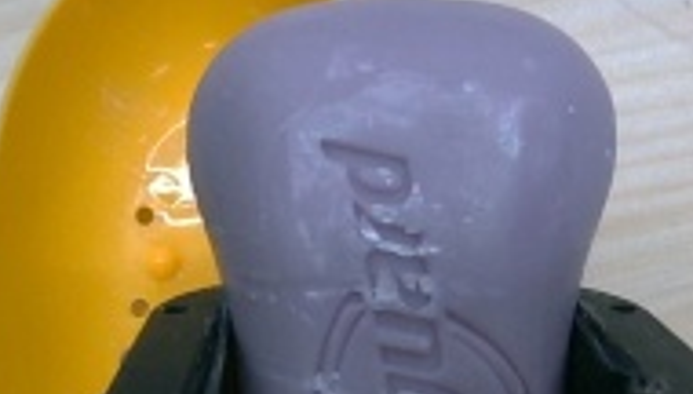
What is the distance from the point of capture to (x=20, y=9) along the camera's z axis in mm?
204

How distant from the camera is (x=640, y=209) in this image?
205 mm

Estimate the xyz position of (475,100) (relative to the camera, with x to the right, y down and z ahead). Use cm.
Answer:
(1.3, -1.0, 8.2)

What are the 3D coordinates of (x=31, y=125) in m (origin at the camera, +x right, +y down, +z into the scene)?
(-0.059, -0.013, 0.148)

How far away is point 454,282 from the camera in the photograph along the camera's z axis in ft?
0.265

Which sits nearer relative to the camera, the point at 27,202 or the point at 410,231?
the point at 410,231

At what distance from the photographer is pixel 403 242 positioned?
8.0 cm

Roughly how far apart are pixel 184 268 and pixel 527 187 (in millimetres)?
101

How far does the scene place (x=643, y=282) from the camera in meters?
0.203

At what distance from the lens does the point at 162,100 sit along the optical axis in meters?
0.165

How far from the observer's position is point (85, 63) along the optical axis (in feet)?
0.506

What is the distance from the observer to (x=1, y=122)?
0.468 ft

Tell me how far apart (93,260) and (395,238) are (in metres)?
0.097

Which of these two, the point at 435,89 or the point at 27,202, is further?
the point at 27,202

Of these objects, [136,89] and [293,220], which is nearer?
[293,220]

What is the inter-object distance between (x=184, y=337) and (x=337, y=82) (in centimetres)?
3.2

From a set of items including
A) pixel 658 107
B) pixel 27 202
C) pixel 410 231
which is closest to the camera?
pixel 410 231

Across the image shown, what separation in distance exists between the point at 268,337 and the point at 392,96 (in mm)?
28

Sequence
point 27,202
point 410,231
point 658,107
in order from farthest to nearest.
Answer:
1. point 658,107
2. point 27,202
3. point 410,231

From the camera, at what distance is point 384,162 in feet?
0.264

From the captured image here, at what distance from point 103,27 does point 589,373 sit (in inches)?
4.40

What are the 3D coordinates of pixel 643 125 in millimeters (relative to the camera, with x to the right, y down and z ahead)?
(76, -18, 208)
